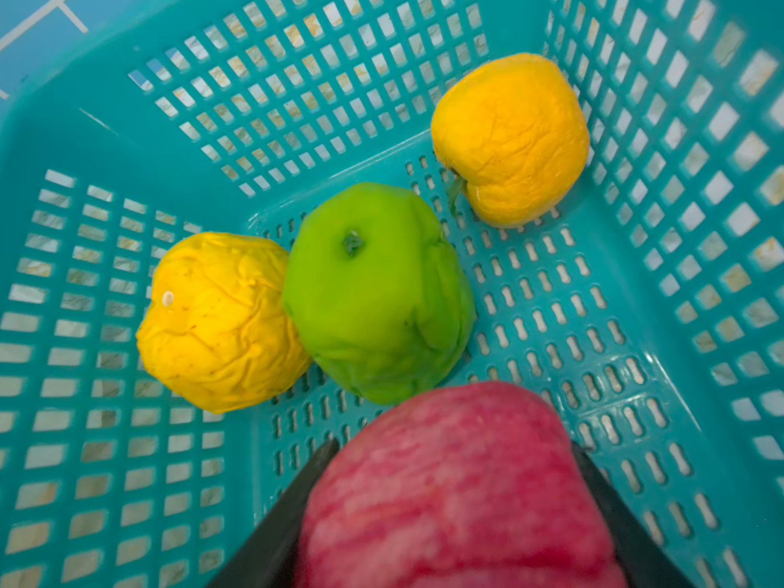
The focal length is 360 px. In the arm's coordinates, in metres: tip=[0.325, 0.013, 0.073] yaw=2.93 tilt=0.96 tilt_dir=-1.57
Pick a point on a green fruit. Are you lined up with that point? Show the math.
Green fruit: pixel (378, 296)
Going straight down, the gripper lands at: (438, 460)
Error right in the image ≈ -0.016 m
Error up in the image ≈ 0.041 m
Image right, in the arm's axes = (cos(yaw), sin(yaw)) = (cos(2.93), sin(2.93)) = (-0.978, 0.210)
Image up, in the arm's axes = (-sin(yaw), cos(yaw)) = (-0.210, -0.978)
Move = error right * image right + error up * image up = -0.016 * (-0.978, 0.210) + 0.041 * (-0.210, -0.978) = (0.007, -0.043) m
Goal = tip + move = (0.325, 0.013) + (0.007, -0.043) = (0.332, -0.030) m
Length of the move = sqrt(0.007^2 + (-0.043)^2) = 0.044 m
Lined up (within 0.02 m)? 0.044 >= 0.02, so no
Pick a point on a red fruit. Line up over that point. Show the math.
Red fruit: pixel (456, 501)
Going straight down, the gripper lands at: (438, 460)
Error right in the image ≈ 0.013 m
Error up in the image ≈ -0.004 m
Image right, in the arm's axes = (cos(yaw), sin(yaw)) = (cos(2.93), sin(2.93)) = (-0.978, 0.210)
Image up, in the arm's axes = (-sin(yaw), cos(yaw)) = (-0.210, -0.978)
Move = error right * image right + error up * image up = 0.013 * (-0.978, 0.210) + (-0.004) * (-0.210, -0.978) = (-0.012, 0.007) m
Goal = tip + move = (0.325, 0.013) + (-0.012, 0.007) = (0.313, 0.020) m
Length of the move = sqrt((-0.012)^2 + 0.007^2) = 0.014 m
Already lined up (within 0.02 m)? 0.014 < 0.02, so yes
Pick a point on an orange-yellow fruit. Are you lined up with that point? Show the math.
Orange-yellow fruit: pixel (512, 139)
Going straight down, the gripper lands at: (438, 460)
Error right in the image ≈ 0.029 m
Error up in the image ≈ 0.095 m
Image right, in the arm's axes = (cos(yaw), sin(yaw)) = (cos(2.93), sin(2.93)) = (-0.978, 0.210)
Image up, in the arm's axes = (-sin(yaw), cos(yaw)) = (-0.210, -0.978)
Move = error right * image right + error up * image up = 0.029 * (-0.978, 0.210) + 0.095 * (-0.210, -0.978) = (-0.048, -0.087) m
Goal = tip + move = (0.325, 0.013) + (-0.048, -0.087) = (0.277, -0.074) m
Length of the move = sqrt((-0.048)^2 + (-0.087)^2) = 0.099 m
Lined up (within 0.02 m)? 0.099 >= 0.02, so no
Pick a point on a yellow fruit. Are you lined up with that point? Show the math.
Yellow fruit: pixel (220, 323)
Going straight down, the gripper lands at: (438, 460)
Error right in the image ≈ -0.079 m
Error up in the image ≈ 0.040 m
Image right, in the arm's axes = (cos(yaw), sin(yaw)) = (cos(2.93), sin(2.93)) = (-0.978, 0.210)
Image up, in the arm's axes = (-sin(yaw), cos(yaw)) = (-0.210, -0.978)
Move = error right * image right + error up * image up = -0.079 * (-0.978, 0.210) + 0.040 * (-0.210, -0.978) = (0.069, -0.056) m
Goal = tip + move = (0.325, 0.013) + (0.069, -0.056) = (0.394, -0.043) m
Length of the move = sqrt(0.069^2 + (-0.056)^2) = 0.089 m
Lined up (within 0.02 m)? 0.089 >= 0.02, so no
